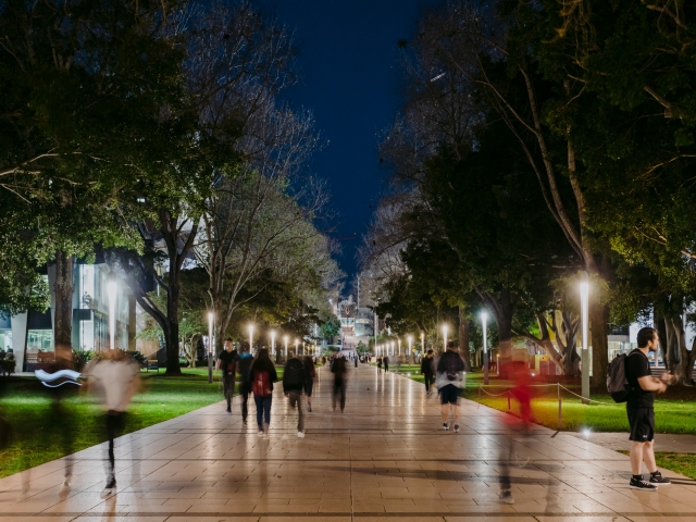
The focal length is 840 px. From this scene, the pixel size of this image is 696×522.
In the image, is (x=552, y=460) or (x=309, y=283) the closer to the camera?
(x=552, y=460)

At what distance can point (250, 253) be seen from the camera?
54.2m

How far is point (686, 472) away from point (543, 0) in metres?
12.2

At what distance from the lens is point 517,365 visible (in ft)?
33.3

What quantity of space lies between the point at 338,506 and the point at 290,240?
130 feet

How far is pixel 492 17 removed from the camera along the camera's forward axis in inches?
1184

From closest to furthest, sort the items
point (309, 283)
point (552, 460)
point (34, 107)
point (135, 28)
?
point (552, 460)
point (34, 107)
point (135, 28)
point (309, 283)

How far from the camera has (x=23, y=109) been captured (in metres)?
17.3

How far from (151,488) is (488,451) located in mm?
5870

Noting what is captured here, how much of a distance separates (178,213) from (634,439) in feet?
51.2

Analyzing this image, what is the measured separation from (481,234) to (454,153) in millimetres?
4798

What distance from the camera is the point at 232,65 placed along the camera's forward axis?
32875 mm

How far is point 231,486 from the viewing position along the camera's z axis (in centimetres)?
995

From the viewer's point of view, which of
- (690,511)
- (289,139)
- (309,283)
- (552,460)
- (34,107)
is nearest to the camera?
(690,511)

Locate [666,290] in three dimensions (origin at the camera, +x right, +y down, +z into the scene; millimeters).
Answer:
(11607, 1092, 30641)

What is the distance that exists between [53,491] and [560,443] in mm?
8549

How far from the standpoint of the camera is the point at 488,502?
29.1 ft

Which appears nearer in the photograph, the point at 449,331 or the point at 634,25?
the point at 634,25

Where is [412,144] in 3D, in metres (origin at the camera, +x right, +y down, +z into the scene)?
(3.14, -5.68, 40.78)

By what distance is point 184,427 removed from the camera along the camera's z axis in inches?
688

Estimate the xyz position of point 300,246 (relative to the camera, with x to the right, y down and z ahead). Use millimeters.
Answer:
(-2711, -841, 48125)

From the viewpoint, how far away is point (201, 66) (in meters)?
33.7

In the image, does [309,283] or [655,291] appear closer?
[655,291]
